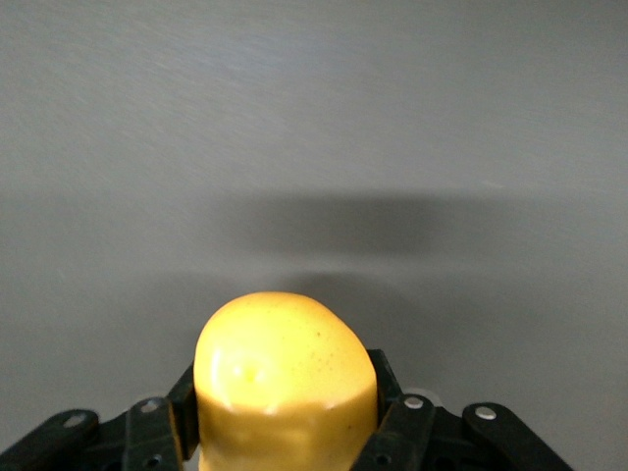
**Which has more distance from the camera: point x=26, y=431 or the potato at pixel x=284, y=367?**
point x=26, y=431

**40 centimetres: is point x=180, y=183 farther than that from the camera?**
nope

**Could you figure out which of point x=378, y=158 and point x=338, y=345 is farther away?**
point x=378, y=158

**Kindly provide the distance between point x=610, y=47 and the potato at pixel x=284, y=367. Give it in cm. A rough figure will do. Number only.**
20

